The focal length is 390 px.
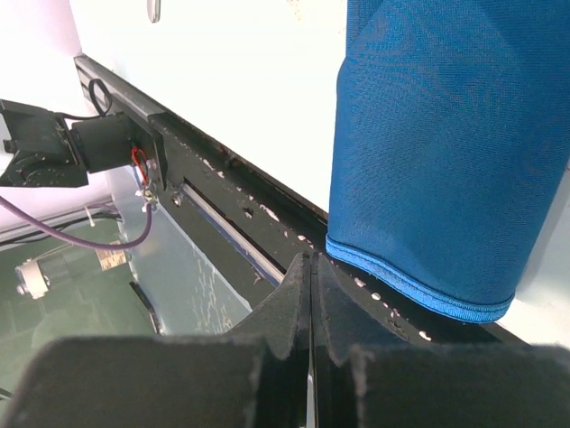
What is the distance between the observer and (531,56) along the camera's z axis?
0.318 feet

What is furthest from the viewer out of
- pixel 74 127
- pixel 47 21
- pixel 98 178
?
pixel 98 178

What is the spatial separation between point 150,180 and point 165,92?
0.499 ft

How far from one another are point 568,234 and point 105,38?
553 millimetres

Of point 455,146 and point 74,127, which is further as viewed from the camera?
point 74,127

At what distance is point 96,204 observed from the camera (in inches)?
33.29

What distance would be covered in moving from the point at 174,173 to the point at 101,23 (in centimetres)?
22.8

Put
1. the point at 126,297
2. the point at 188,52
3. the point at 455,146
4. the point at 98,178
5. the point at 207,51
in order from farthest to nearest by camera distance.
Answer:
the point at 126,297 > the point at 98,178 > the point at 188,52 > the point at 207,51 > the point at 455,146

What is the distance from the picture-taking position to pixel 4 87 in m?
0.68

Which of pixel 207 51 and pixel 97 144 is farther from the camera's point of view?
pixel 97 144

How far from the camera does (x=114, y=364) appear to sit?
0.107 ft

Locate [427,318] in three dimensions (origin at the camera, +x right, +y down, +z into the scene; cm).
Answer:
(7.0, 5.1, 18.6)

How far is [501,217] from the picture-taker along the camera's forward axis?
120mm

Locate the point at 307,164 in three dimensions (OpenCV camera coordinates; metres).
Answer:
(0.014, -0.029, 0.227)

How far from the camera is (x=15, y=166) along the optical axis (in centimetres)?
40.7

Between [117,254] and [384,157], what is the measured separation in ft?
2.67

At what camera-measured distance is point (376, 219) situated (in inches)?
6.26

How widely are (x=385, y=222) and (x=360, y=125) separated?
40 mm

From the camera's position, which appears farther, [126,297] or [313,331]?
[126,297]

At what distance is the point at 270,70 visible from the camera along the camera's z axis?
0.23 metres

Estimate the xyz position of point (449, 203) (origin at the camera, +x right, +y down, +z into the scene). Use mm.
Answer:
(57, -4, 130)

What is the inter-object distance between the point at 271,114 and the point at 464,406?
9.03 inches

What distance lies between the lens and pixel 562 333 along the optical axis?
13.0cm
